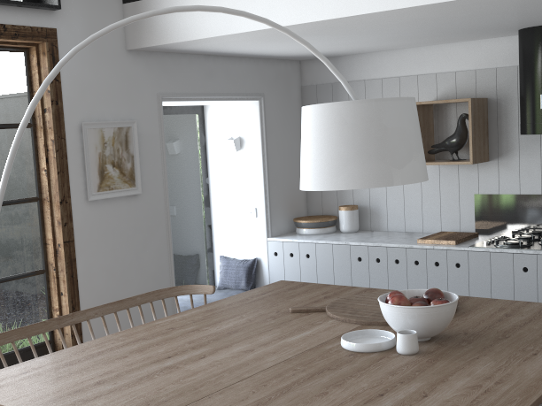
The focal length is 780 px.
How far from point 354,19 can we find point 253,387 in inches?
87.6

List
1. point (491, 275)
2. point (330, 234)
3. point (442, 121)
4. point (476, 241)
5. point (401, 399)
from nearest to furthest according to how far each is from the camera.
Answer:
point (401, 399) → point (491, 275) → point (476, 241) → point (442, 121) → point (330, 234)

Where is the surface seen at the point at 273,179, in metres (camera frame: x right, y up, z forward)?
(0.02, 0.19, 6.22)

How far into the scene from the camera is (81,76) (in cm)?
471

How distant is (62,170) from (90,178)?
0.65 ft

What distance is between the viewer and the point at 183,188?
6.27m

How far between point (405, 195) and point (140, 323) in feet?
7.40

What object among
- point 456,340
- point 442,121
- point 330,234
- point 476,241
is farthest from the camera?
point 330,234

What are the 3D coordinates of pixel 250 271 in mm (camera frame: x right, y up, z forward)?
(-164, -549, 6216)

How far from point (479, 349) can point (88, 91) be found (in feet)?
9.59

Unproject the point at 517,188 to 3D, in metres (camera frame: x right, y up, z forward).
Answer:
(1.74, 0.10, 5.48)

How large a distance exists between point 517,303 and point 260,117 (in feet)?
10.0

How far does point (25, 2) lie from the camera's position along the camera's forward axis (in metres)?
4.33

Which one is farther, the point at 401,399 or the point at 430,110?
the point at 430,110

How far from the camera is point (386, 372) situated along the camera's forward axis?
105 inches

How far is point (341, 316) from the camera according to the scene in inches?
135

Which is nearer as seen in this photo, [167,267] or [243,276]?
[167,267]

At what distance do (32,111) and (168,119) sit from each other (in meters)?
3.65

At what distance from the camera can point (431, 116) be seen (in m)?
5.78

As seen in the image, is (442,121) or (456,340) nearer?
(456,340)

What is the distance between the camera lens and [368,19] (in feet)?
13.6

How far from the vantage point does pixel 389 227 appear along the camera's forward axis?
6138 millimetres

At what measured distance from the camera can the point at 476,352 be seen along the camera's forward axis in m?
2.84
